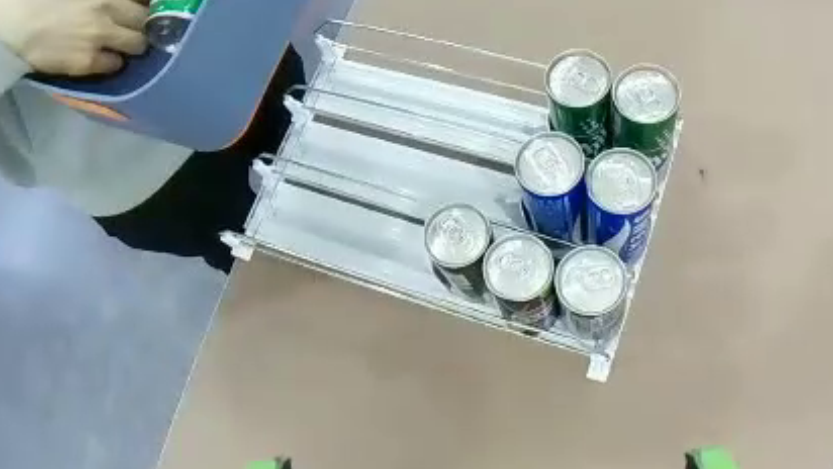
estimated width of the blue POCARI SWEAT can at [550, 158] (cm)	4.4
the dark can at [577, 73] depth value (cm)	54.9
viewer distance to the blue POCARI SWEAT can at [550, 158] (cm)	52.8
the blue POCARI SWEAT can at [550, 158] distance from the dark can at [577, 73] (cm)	7.5
